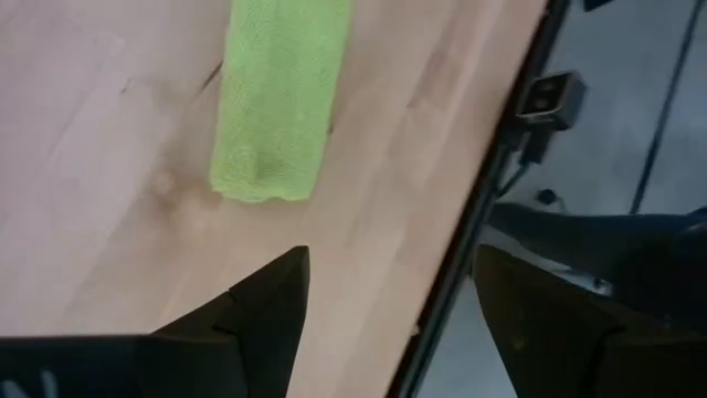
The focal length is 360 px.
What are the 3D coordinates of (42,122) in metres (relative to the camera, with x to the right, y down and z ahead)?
(-0.177, -0.045, 0.199)

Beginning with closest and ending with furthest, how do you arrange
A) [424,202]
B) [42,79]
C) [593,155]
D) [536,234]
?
[42,79]
[424,202]
[536,234]
[593,155]

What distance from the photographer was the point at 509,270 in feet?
0.28

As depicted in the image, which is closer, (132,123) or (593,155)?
(132,123)

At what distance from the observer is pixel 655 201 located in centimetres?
197.4

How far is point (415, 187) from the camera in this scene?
30.5 cm

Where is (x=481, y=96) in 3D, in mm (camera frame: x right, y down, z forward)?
(117, -99, 335)

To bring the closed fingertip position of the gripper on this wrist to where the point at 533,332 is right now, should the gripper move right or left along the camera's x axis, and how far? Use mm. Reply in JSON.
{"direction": "right", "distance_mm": 28}

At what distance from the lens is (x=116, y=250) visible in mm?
214

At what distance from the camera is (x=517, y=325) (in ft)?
0.27

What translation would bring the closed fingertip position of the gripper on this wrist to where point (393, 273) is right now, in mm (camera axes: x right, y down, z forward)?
(20, 40, 185)

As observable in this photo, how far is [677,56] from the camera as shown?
6.721ft

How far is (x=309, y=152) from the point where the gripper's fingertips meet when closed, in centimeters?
16.2

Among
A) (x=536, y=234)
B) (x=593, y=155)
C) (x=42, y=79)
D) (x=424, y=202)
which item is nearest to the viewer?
(x=42, y=79)

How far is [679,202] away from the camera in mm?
2080

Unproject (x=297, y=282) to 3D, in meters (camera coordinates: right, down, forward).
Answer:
(-0.015, 0.020, 0.090)

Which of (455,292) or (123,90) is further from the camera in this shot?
(455,292)

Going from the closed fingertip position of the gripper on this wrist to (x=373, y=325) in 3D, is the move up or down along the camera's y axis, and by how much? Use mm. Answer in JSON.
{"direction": "down", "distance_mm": 79}

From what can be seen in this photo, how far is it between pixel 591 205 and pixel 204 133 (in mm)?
1953

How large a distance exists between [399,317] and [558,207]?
160.7 centimetres

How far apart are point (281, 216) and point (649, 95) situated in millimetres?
2427

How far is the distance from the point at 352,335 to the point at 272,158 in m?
0.15

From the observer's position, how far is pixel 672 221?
0.67m

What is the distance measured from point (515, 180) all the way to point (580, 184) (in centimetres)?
164.0

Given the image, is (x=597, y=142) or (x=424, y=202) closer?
(x=424, y=202)

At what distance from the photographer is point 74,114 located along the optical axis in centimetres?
20.5
